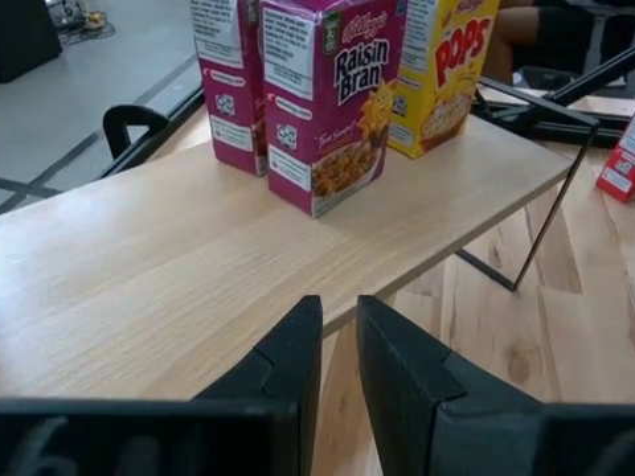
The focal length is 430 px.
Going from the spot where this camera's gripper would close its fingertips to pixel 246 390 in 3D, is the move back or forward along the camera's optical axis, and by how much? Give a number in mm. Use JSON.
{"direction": "back", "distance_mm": 50}

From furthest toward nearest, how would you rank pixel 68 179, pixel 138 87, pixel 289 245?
pixel 138 87 > pixel 68 179 > pixel 289 245

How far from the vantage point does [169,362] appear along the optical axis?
7.78 inches

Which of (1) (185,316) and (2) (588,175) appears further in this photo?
(2) (588,175)

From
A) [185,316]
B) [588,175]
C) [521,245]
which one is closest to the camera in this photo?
[185,316]

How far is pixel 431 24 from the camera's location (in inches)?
10.31

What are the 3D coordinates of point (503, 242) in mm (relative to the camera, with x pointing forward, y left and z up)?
(475, -203, -5)

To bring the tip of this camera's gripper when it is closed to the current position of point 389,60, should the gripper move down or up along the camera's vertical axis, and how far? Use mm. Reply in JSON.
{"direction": "up", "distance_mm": 122}

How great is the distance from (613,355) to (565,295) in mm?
68

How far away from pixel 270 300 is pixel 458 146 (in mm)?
209

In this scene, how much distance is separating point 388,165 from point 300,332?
0.841ft

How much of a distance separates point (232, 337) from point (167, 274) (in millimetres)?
59

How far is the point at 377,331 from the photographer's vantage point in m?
0.085

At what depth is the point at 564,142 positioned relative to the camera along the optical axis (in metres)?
0.638

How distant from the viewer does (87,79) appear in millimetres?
2866

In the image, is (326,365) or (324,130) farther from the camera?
(326,365)

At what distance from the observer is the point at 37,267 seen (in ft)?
0.783

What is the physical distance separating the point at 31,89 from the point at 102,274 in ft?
10.673

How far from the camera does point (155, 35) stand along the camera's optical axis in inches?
139.39

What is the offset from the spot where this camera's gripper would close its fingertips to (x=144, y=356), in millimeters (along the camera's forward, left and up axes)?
(90, 89, -36)

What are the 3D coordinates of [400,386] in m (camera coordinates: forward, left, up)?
(0.074, -0.014, -0.026)

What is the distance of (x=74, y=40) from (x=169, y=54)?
0.931m

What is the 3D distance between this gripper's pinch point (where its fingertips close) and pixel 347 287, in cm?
12.6

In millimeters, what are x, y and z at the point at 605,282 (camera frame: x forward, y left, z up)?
(437, -289, -45)

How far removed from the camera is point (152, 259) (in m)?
0.247

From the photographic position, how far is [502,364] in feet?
1.197

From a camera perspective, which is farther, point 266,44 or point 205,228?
point 205,228
